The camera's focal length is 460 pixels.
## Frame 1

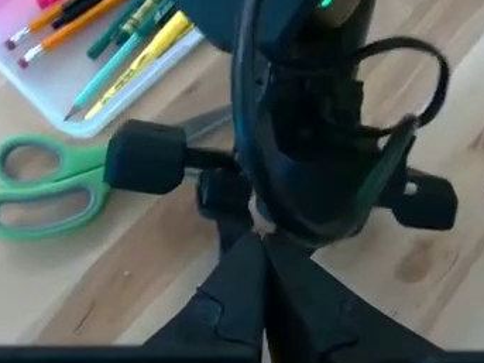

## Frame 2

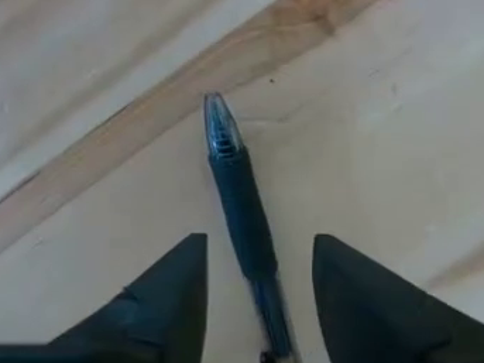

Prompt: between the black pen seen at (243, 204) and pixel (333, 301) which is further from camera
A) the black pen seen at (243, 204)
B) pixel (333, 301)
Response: A

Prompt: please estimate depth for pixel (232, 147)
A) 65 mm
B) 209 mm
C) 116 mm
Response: C

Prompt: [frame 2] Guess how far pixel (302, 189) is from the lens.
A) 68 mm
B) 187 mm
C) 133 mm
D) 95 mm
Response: C

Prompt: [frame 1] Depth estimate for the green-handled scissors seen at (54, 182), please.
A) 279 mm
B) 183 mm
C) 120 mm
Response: A

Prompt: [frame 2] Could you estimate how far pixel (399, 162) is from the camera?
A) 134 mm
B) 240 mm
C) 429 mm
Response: A

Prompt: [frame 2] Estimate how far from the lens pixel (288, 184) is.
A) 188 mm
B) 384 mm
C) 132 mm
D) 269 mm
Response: C

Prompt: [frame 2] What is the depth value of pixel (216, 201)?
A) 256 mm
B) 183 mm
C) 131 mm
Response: C

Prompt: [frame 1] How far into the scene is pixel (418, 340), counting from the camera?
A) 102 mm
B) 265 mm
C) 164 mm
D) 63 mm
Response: D

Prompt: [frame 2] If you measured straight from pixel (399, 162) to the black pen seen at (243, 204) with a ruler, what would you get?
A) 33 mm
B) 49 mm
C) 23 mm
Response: B

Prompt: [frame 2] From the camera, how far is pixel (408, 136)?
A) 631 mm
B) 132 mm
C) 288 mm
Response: B

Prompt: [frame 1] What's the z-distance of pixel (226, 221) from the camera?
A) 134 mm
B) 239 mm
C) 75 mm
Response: B

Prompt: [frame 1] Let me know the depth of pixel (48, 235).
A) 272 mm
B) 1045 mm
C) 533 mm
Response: A

